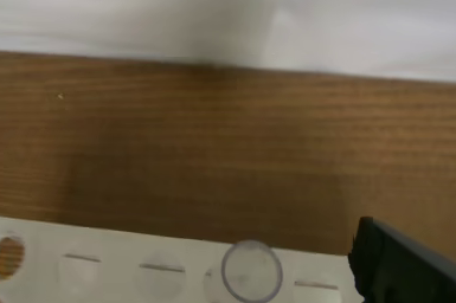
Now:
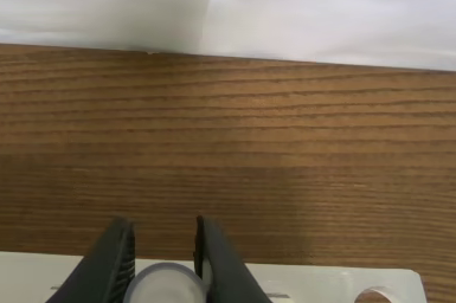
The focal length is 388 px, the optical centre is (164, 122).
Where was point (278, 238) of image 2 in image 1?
[330, 237]
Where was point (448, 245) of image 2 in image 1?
out of view
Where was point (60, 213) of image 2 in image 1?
[139, 205]
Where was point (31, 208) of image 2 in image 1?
[115, 200]
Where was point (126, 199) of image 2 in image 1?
[194, 196]
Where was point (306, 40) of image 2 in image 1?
[362, 58]
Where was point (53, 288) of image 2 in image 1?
[151, 259]
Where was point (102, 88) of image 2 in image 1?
[174, 98]
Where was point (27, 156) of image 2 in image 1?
[111, 156]
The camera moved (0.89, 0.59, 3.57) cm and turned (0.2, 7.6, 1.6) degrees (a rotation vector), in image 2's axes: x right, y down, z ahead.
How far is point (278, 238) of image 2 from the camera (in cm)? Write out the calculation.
In image 1: (330, 237)
Lens distortion: small
With the camera's turn undone = (330, 237) rotated by (-0.2, -7.6, -1.6) degrees = (275, 229)
Disparity in y = 229 - 238 = -9 px, too small to triangulate
Depth by eye ≈ 21.1 cm
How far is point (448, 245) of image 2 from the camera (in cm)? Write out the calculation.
In image 1: out of view, so can't triangulate
Depth by eye ≈ 21.2 cm
